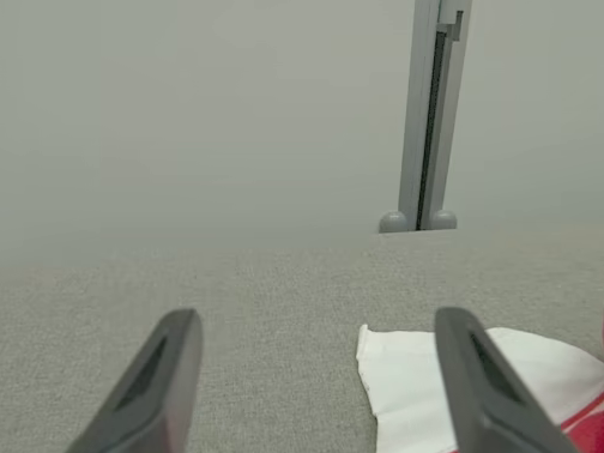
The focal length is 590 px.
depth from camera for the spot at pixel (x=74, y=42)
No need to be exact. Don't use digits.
Seventy-one centimetres.

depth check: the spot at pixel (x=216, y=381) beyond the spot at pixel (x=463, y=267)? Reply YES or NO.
NO.

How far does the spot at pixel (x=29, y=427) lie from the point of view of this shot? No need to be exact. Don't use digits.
Twenty-nine centimetres.

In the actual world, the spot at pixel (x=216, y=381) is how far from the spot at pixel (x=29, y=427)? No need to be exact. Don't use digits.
Ten centimetres.

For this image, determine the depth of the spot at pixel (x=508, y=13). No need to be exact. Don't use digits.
Seventy-four centimetres.

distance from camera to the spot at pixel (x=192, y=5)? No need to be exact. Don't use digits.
Seventy-one centimetres.

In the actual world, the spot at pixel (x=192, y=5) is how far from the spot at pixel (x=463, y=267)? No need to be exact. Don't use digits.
Forty-seven centimetres.

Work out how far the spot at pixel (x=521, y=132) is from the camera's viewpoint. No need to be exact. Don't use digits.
Eighty-one centimetres.

